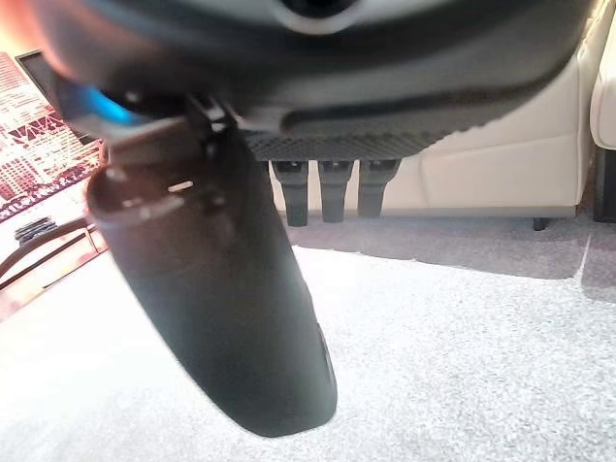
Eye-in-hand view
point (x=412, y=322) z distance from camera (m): 0.568
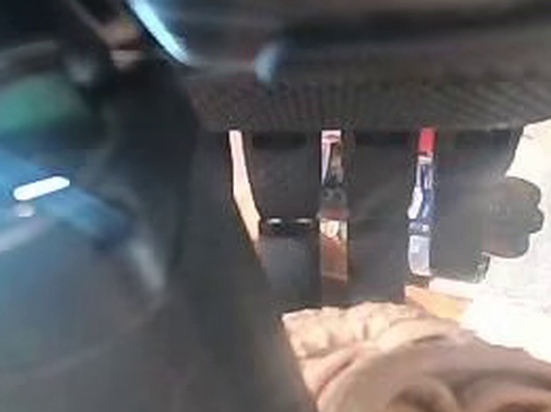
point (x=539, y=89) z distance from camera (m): 0.068
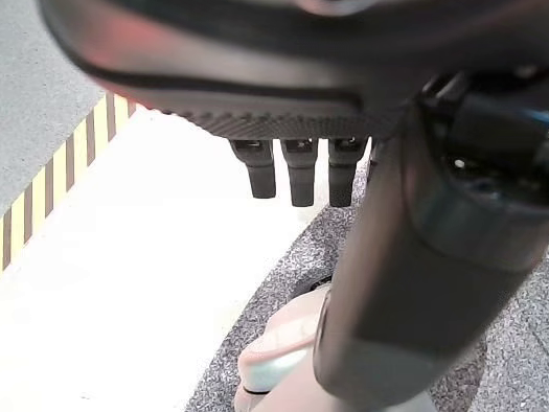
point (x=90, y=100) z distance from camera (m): 0.672
